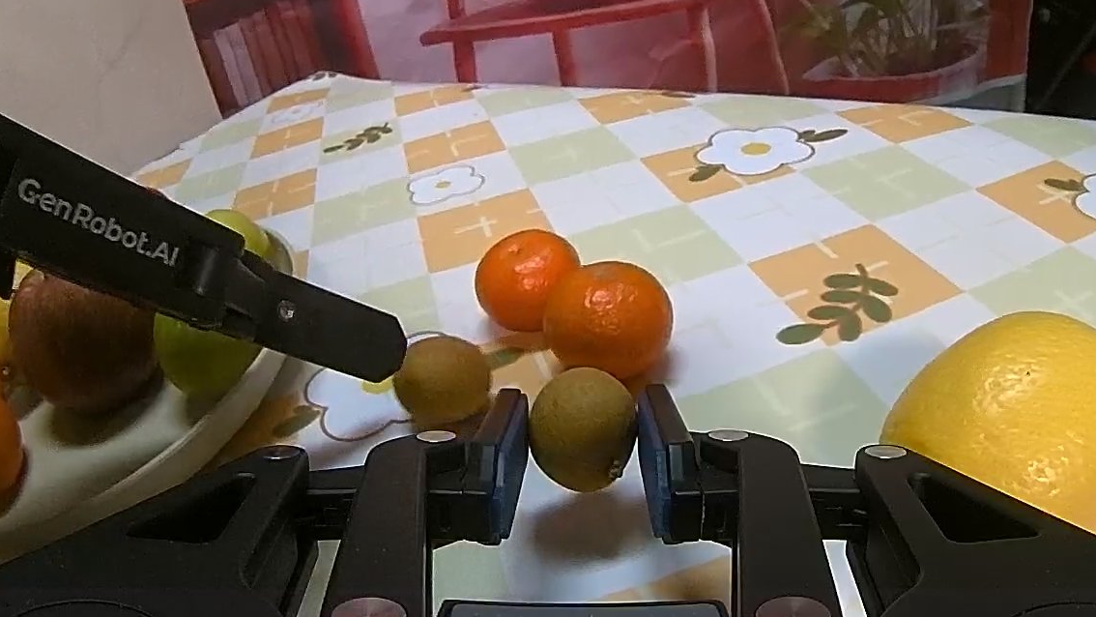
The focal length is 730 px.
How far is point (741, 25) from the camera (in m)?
0.93
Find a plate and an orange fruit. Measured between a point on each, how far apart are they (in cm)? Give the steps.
Plate: at (86, 469), depth: about 20.4 cm
Orange fruit: at (607, 311), depth: about 20.4 cm
Difference in the image plane: about 19.5 cm
Depth difference = 20.4 - 20.4 = 0.0 cm
Distance = sqrt(difference in the image plane^2 + depth difference^2) = sqrt(19.5^2 + 0.0^2) = 19.5 cm
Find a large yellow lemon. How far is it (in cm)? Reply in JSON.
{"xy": [1037, 407], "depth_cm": 11.2}
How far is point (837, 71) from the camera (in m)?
0.99
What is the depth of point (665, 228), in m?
0.29
